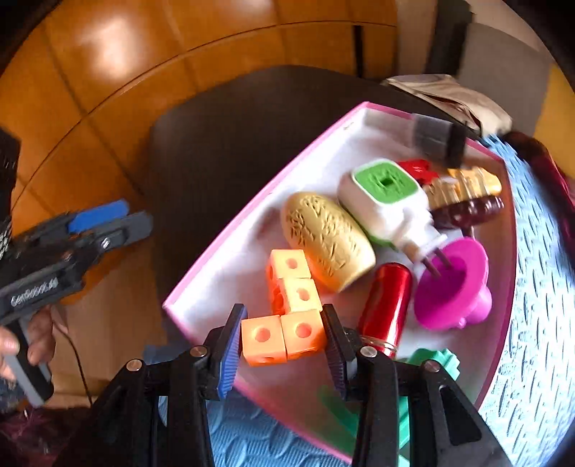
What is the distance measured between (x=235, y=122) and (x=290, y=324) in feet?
1.211

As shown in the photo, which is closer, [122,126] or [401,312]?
[401,312]

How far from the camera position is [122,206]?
15.2 cm

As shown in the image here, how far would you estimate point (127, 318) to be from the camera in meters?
0.844

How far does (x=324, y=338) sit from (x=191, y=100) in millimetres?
730

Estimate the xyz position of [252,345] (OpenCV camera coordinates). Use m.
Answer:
(-0.014, 0.043, 0.093)

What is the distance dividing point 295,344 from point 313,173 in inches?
5.44

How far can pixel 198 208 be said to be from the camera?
232 millimetres

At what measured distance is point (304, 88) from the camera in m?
0.386

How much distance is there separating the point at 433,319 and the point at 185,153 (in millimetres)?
384

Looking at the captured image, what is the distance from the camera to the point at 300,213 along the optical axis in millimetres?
129

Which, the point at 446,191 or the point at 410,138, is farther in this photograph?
the point at 410,138

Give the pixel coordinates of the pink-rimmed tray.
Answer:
[252, 201]

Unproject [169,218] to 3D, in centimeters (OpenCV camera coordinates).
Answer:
(-13.5, -3.9, 23.7)

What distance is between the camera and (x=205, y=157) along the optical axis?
0.293m

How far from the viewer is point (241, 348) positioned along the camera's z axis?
0.321ft

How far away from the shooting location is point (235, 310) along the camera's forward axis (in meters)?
0.107

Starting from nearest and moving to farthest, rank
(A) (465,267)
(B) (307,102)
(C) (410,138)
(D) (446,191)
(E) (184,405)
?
1. (E) (184,405)
2. (A) (465,267)
3. (D) (446,191)
4. (C) (410,138)
5. (B) (307,102)
